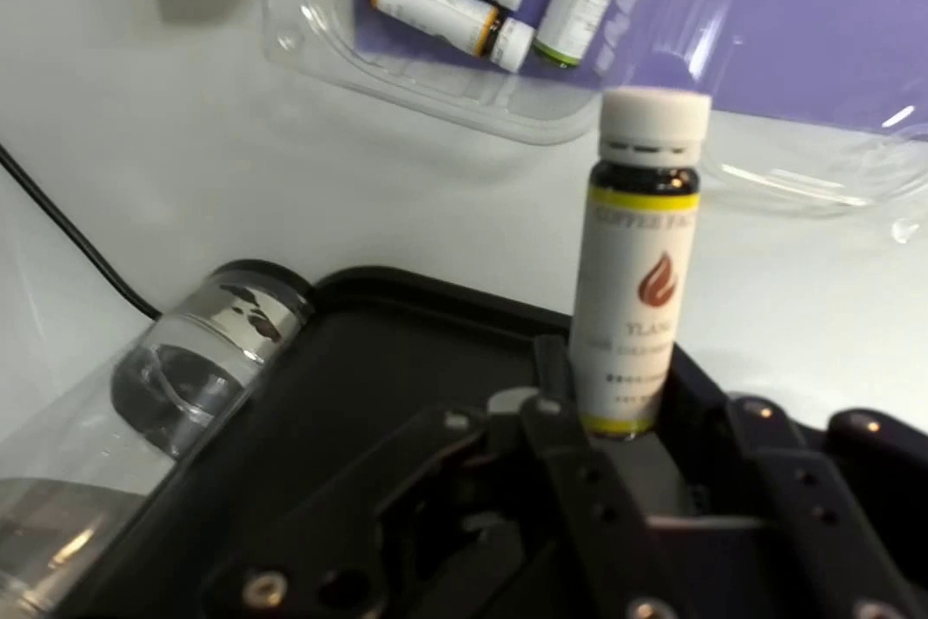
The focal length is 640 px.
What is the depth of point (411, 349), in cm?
37.3
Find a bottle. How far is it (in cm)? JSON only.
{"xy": [641, 204], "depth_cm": 13.5}
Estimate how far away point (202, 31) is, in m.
0.340
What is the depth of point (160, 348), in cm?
34.7
